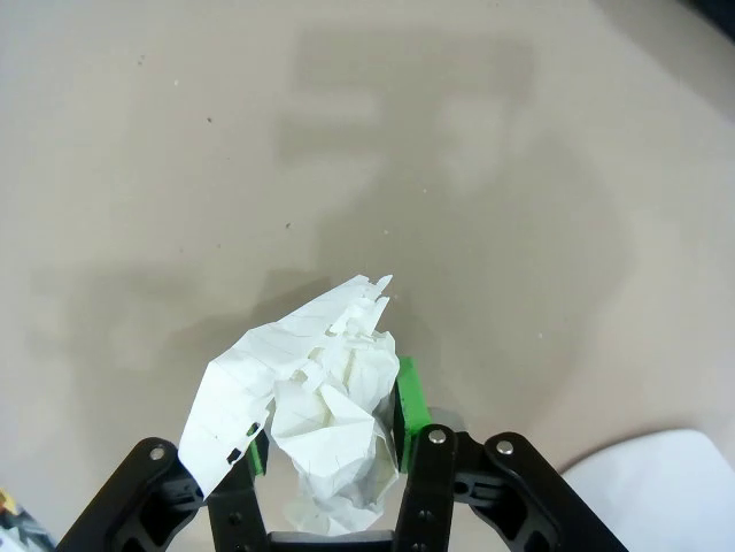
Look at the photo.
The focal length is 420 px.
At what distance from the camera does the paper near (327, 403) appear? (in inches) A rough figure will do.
4
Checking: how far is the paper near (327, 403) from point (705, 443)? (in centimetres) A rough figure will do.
20
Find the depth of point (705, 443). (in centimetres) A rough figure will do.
16
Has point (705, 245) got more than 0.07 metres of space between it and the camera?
Yes.
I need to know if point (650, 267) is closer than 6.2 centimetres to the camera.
No.
